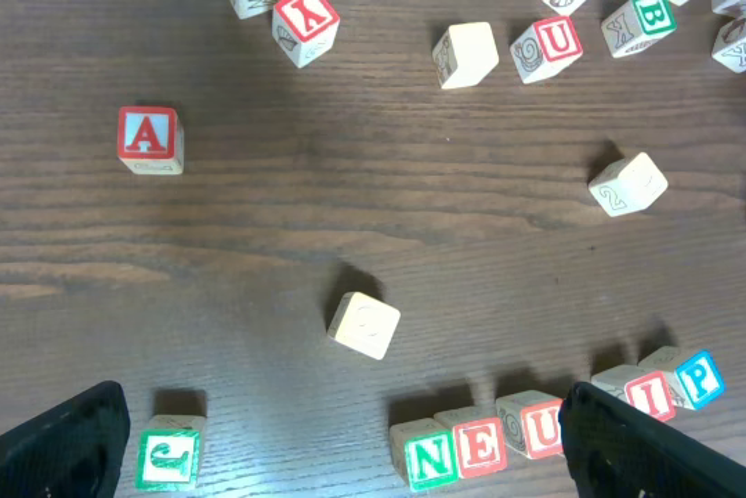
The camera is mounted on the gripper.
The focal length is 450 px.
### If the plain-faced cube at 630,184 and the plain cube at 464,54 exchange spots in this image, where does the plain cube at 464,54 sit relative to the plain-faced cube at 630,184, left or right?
right

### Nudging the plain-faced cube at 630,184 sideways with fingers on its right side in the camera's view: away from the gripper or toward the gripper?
toward the gripper

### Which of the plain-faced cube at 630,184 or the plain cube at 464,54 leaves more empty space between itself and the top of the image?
the plain-faced cube

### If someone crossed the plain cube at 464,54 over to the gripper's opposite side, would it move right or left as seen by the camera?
left

